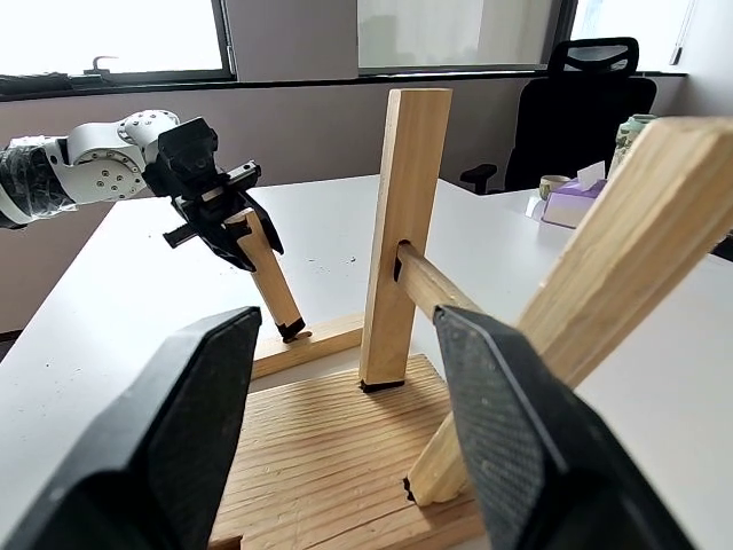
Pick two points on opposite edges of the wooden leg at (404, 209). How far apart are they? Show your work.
Actual size ~ 20.5 cm
Edge pixels: (381, 384), (421, 90)
Apparent size = sqrt((421 - 381)**2 + (384 - 90)**2) = 297 px
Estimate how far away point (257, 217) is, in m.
0.292
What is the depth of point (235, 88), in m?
1.215
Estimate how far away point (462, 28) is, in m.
1.481
